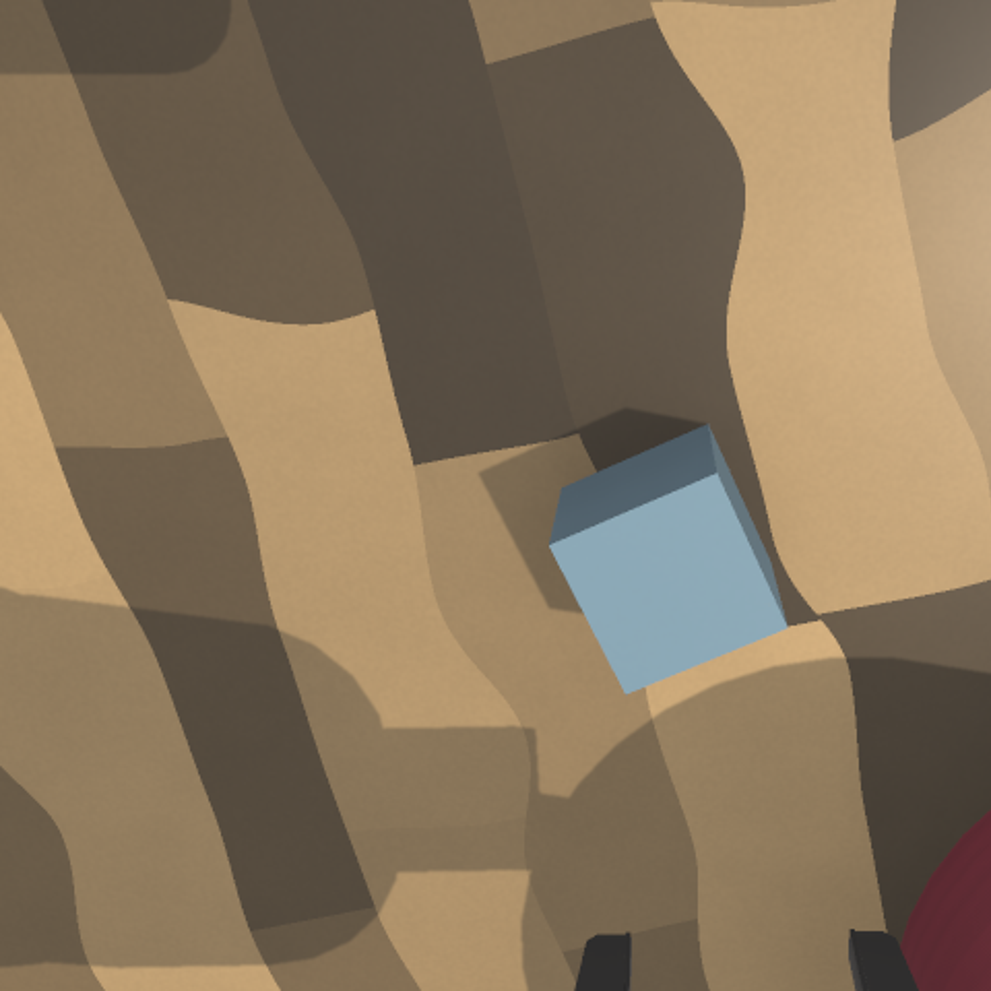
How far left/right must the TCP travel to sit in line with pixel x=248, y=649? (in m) 0.063m left.
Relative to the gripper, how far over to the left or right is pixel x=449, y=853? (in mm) 39mm left.
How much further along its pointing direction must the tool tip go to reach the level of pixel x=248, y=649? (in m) 0.017m.
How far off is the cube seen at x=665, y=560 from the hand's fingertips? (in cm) 5.4cm.
